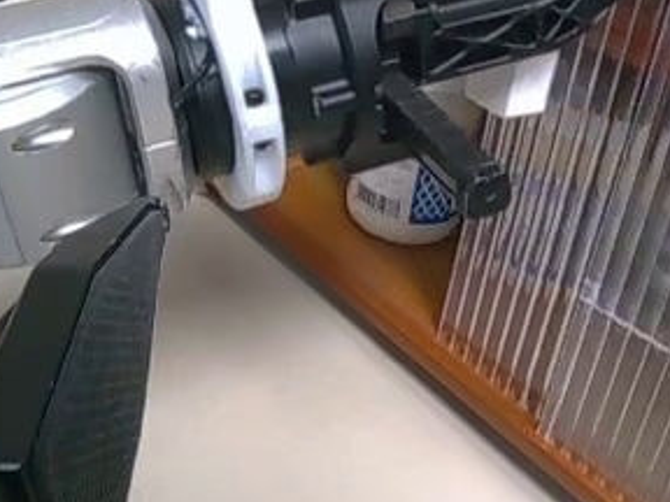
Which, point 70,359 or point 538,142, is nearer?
point 70,359

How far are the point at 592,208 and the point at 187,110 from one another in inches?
5.23

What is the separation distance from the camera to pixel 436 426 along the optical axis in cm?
35.5

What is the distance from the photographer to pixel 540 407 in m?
0.324

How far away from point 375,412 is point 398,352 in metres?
0.039

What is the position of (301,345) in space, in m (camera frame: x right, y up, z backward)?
(-0.014, -0.039, -0.390)

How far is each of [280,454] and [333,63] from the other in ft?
0.574

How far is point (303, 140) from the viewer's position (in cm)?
21.2

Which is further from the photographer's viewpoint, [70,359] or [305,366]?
[305,366]

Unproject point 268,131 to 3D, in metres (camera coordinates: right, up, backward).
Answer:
(-0.014, 0.026, -0.197)

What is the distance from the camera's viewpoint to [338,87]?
0.209m

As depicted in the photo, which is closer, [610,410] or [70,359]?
[70,359]

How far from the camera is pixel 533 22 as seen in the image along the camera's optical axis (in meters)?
0.224

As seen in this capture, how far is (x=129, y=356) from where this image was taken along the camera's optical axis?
9.5 cm

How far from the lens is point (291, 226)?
0.416m

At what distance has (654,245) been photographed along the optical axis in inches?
10.24

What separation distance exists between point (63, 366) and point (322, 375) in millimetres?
301

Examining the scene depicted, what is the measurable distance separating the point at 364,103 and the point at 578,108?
86 millimetres

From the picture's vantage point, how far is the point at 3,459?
7.0 cm

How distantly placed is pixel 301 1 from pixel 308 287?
237mm

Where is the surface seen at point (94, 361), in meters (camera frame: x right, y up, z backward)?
(-0.022, -0.010, -0.084)
